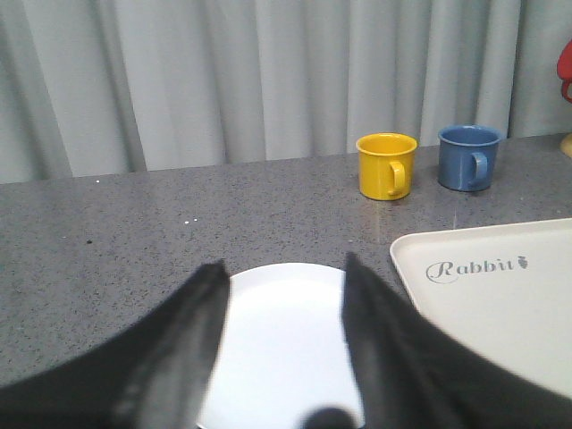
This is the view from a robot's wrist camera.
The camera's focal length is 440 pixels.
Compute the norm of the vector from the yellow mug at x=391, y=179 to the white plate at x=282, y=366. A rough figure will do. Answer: 30 centimeters
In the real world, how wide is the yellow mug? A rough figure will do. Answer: 7 centimeters
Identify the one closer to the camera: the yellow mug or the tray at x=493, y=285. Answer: the tray
